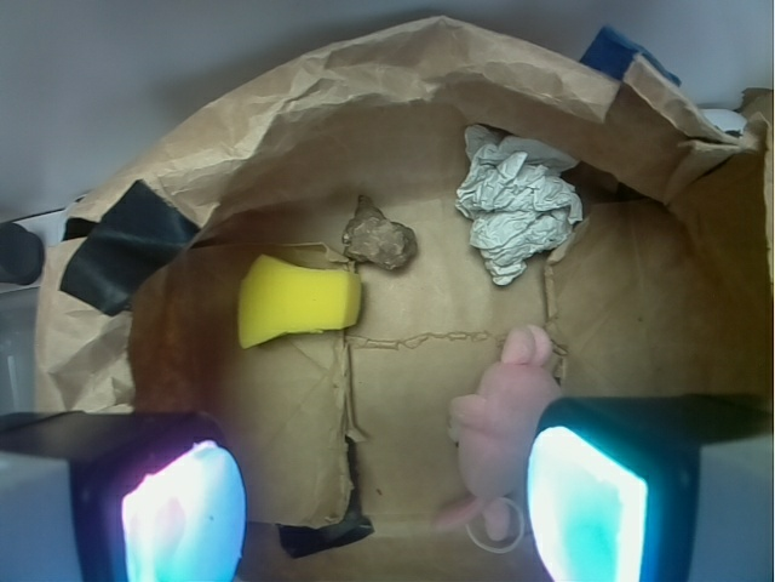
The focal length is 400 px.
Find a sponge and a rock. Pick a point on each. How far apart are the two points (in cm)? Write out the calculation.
Sponge: at (286, 297), depth ≈ 18.3 cm
Rock: at (372, 239), depth ≈ 18.6 cm
Gap in the image plane ≈ 4.8 cm
Depth gap = 18.6 - 18.3 = 0.3 cm
Total distance = √(gap in the image plane² + depth gap²) = √(4.8² + 0.3²) = 4.8 cm
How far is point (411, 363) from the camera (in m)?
0.207
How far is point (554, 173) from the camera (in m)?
0.163
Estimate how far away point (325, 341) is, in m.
0.209
